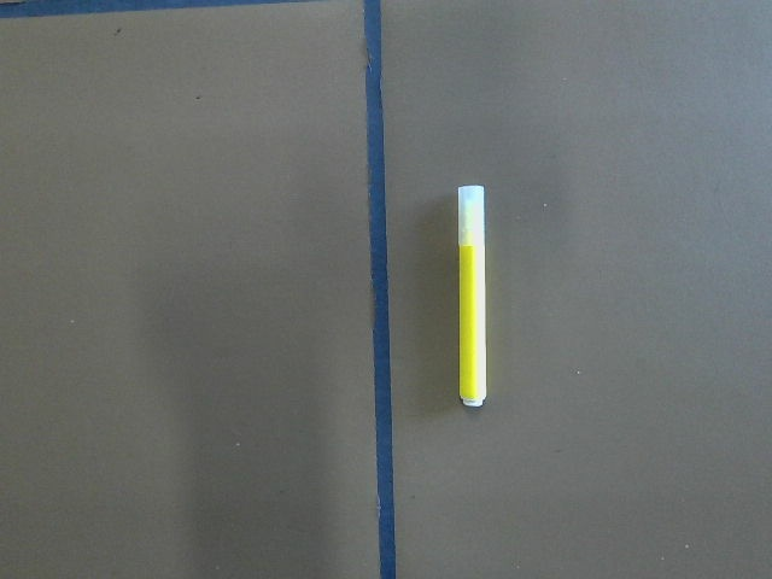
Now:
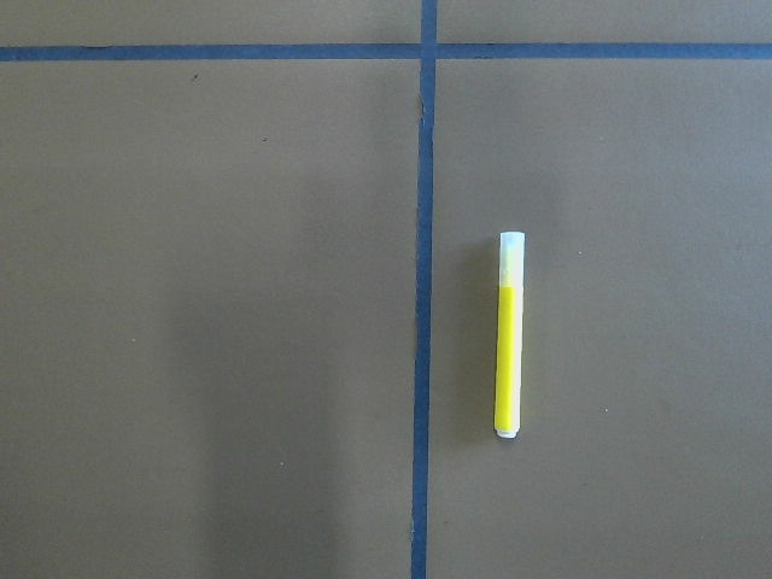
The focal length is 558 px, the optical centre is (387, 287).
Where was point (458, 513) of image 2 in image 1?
[426, 486]
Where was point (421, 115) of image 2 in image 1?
[367, 61]
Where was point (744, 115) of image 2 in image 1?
[720, 45]
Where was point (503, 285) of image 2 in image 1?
[463, 244]
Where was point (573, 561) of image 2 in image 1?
[548, 530]
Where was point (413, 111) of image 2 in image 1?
[358, 58]
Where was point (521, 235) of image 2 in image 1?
[481, 189]
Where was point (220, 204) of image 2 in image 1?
[154, 170]
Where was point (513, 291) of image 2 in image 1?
[474, 250]
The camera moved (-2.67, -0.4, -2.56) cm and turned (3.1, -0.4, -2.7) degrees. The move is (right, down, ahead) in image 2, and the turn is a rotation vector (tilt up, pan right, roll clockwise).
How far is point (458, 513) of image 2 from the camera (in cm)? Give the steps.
Same point in image 1: (426, 486)
Lens distortion: small
Without the rotation = (426, 486) rotated by (-3.1, 0.4, 2.7) degrees = (420, 523)
Parallax in x = 420 - 458 = -38 px
Pixels from centre = 420 - 387 = 33 px
Depth = (focal length * move right - pixels from centre * move ahead) / parallax = (558 * (-2.67) - 33 * (-2.56)) / (-38) = (-1489.86 - (-84.48)) / (-38) = -1405.38 / (-38) = 37.0 cm
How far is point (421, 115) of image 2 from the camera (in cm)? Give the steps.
Same point in image 1: (367, 61)
Lens distortion: small
Without the rotation = (367, 61) rotated by (-3.1, 0.4, 2.7) degrees = (381, 95)
Parallax in x = 381 - 421 = -40 px
Pixels from centre = 381 - 387 = -6 px
Depth = (focal length * move right - pixels from centre * move ahead) / parallax = (558 * (-2.67) - (-6) * (-2.56)) / (-40) = (-1489.86 - 15.36) / (-40) = -1505.22 / (-40) = 37.6 cm
